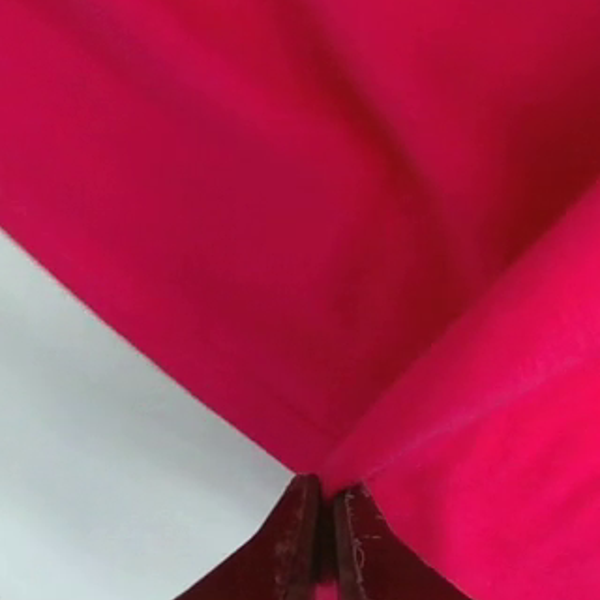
To line up with the cloth at pixel column 520, row 239, the gripper must shift right.
Looking through the camera, the cloth at pixel column 520, row 239 is about 15.9 centimetres away.
